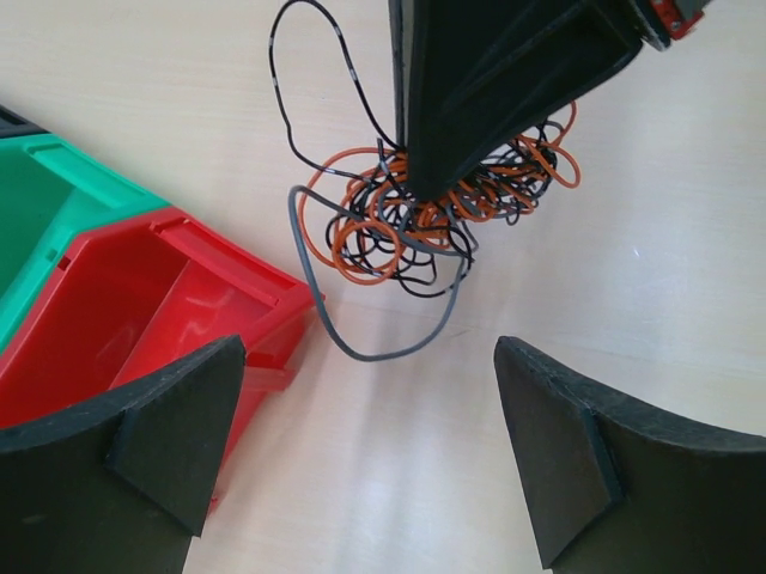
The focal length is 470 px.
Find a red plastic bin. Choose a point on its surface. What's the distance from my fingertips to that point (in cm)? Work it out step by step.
Where the fingertips would meet: pixel (368, 344), depth ≈ 14.9 cm
Red plastic bin: pixel (147, 287), depth ≈ 29.4 cm
Ahead = object depth - fingertip depth = 29.4 - 14.9 = 14.5 cm
Right of the fingertips ≈ -14.5 cm
Down from the fingertips ≈ -2.0 cm
Distance = sqrt(ahead^2 + right^2 + down^2) = sqrt(14.5^2 + (-14.5)^2 + (-2.0)^2) = 20.6 cm
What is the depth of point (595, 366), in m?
0.254
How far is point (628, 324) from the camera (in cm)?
25.4
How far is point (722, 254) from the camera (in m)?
0.252
